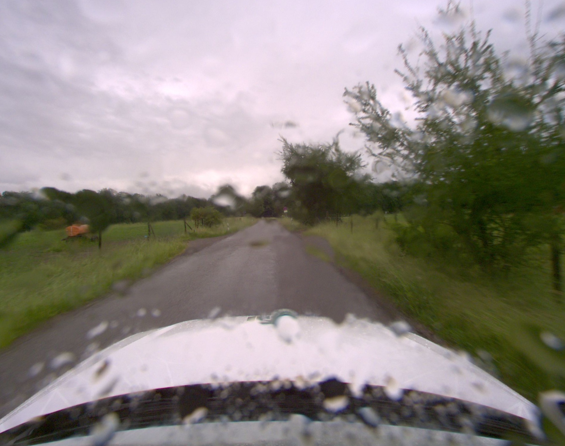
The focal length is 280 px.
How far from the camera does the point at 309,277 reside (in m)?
6.51

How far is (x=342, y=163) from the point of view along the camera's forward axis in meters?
24.2

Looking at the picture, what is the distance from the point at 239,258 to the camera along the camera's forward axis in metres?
9.36

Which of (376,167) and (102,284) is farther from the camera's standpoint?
(376,167)

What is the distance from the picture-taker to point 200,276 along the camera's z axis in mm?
6775

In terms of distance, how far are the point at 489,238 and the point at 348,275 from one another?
283cm

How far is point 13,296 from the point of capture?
16.8ft

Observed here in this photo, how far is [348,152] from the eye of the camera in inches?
972

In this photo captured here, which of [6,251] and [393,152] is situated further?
[6,251]

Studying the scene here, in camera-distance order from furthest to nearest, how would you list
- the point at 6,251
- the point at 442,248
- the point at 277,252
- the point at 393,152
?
the point at 6,251
the point at 277,252
the point at 393,152
the point at 442,248

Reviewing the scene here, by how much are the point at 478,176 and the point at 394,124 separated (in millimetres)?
2401

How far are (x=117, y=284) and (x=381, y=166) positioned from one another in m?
7.11

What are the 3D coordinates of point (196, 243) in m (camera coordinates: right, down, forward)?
(-5.13, 1.22, 16.66)

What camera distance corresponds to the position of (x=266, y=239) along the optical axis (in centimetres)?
1547

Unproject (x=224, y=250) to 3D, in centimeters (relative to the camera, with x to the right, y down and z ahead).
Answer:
(-237, 110, 1146)

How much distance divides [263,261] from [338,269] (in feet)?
7.23

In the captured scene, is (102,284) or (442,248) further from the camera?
(102,284)

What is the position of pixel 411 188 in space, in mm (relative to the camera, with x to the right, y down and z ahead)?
(2289, -620, 5182)

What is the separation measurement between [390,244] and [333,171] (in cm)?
1437

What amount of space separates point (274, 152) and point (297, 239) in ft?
45.1

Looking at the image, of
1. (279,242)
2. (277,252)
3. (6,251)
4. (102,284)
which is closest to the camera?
(102,284)

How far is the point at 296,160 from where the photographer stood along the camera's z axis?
81.9ft

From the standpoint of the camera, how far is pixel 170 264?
876cm
